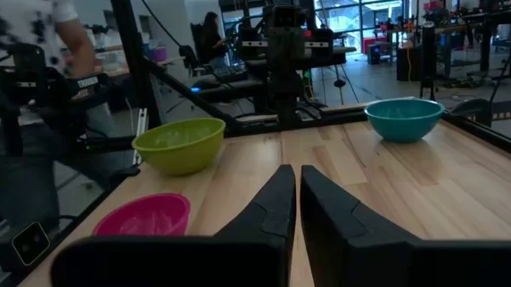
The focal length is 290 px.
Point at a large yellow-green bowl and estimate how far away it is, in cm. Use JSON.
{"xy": [177, 147], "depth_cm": 52.0}
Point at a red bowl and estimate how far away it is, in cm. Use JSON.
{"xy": [153, 216], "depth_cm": 41.1}
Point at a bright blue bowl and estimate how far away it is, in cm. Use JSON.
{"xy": [405, 126], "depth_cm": 54.8}
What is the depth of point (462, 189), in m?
0.410
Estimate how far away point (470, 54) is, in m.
4.182
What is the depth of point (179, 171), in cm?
56.5
